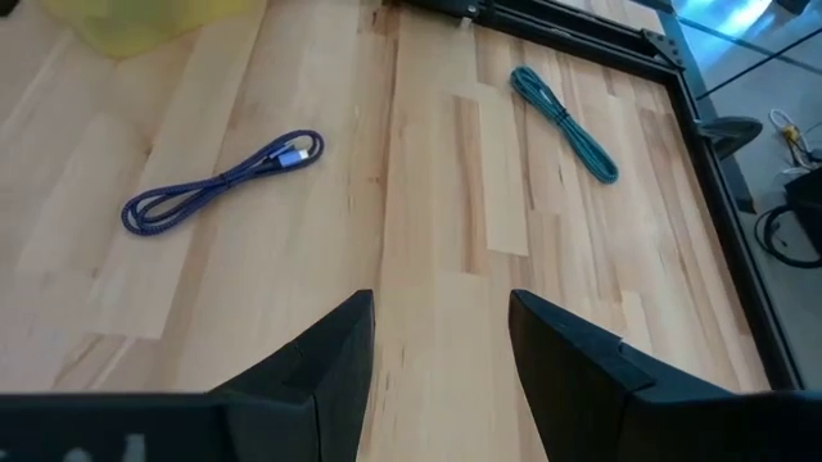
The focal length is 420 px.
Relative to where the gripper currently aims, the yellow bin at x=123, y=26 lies 0.237 meters left and 0.096 meters up.
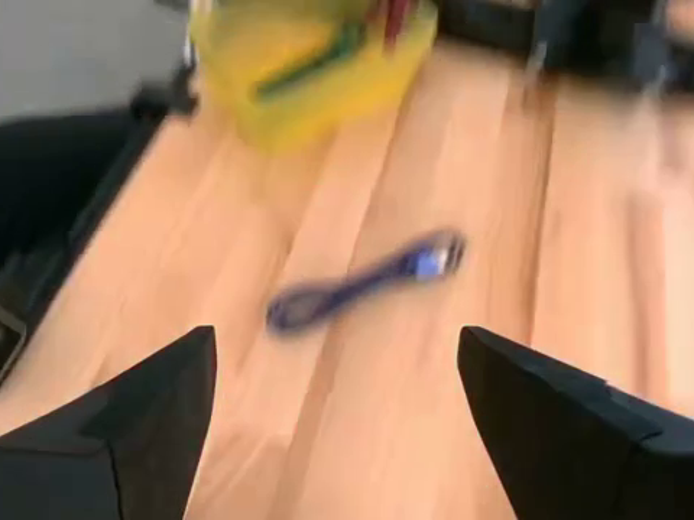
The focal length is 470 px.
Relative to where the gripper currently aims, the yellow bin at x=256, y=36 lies 0.053 meters left and 0.102 meters up.
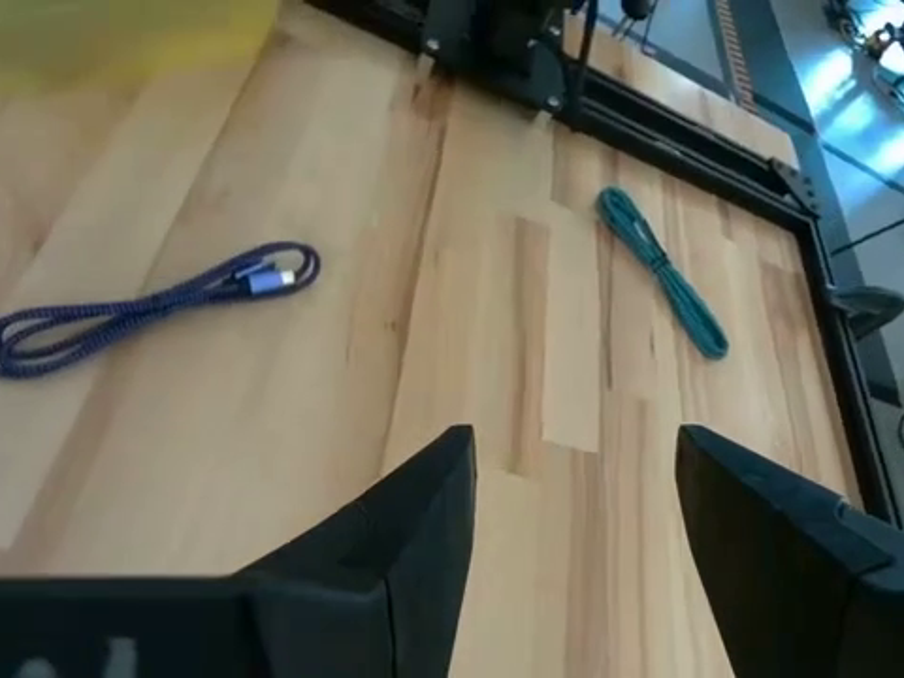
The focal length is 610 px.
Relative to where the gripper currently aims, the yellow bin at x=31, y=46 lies 0.265 meters left and 0.090 meters up.
